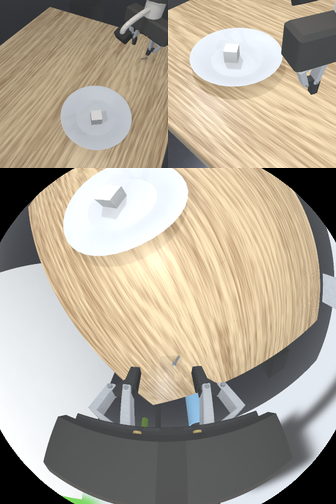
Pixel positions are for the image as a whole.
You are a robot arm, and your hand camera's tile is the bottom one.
In this image, the bolt @ (176, 361) sits on the gripper's right.
The photo places the bolt @ (176, 361) at a depth of 0.236 metres.
